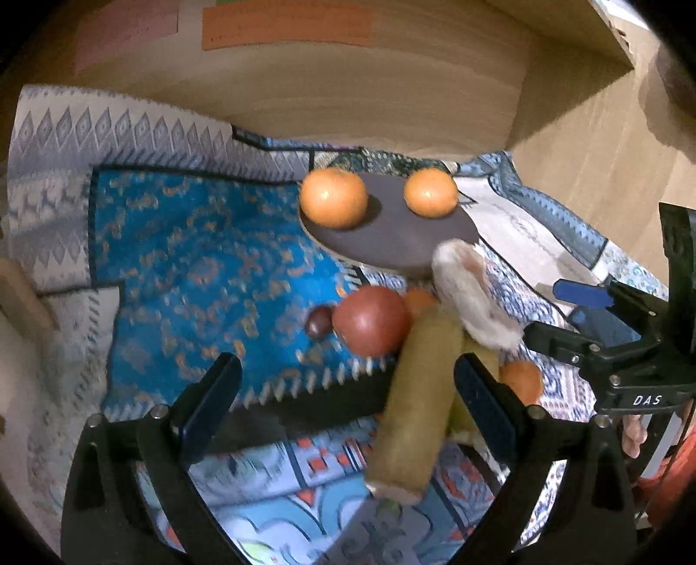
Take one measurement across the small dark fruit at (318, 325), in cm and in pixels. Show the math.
Physical size ≈ 2.4 cm
Opposite edges: (317, 339), (320, 305)
Apparent size = √((320 - 317)² + (339 - 305)²) = 34 px
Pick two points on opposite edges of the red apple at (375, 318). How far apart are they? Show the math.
Physical size ≈ 4.8 cm
Opposite edges: (345, 343), (403, 297)
Apparent size = √((403 - 345)² + (343 - 297)²) = 74 px
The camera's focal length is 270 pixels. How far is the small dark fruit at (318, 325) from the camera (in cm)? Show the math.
Depth = focal length × physical size / apparent size = 270 × 2.4 / 34 = 19.1 cm
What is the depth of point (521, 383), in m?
0.134
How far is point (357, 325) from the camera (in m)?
0.156
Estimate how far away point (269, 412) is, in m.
0.139
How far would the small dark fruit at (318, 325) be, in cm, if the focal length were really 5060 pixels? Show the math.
Depth = focal length × physical size / apparent size = 5060 × 2.4 / 34 = 357.2 cm
